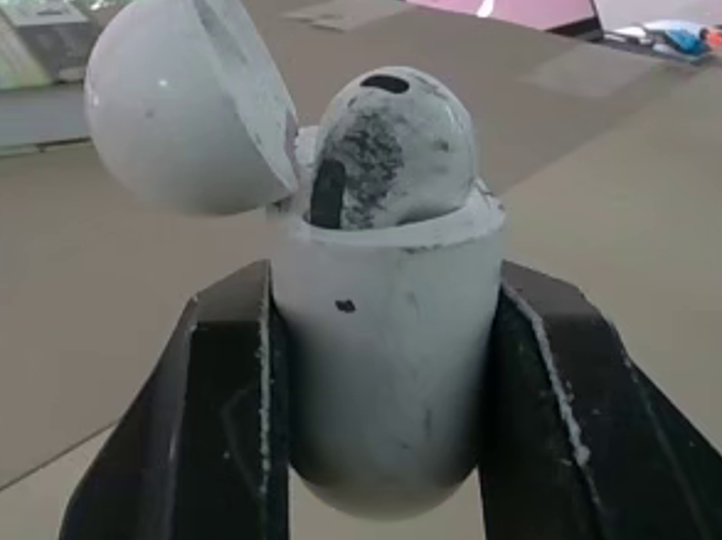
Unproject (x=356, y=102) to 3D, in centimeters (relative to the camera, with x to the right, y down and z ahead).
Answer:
(0.0, -1.4, 8.1)

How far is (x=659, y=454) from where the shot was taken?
6.9 centimetres

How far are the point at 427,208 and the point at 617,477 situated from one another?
0.086 ft

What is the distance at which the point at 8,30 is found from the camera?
492 millimetres

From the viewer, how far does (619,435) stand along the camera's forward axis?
6.9 cm

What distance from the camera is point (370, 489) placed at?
8.5 centimetres

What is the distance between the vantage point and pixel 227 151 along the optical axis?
0.251 feet

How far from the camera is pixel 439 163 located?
0.081 meters

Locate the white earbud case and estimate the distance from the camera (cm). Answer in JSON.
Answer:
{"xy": [380, 353], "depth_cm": 8.0}

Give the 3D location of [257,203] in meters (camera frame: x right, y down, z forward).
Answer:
(-0.009, -0.006, 0.080)

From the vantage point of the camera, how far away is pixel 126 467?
68mm

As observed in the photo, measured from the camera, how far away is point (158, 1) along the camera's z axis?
0.255ft

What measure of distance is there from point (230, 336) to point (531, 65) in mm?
556

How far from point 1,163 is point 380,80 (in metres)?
0.384

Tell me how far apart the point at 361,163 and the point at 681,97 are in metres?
0.534
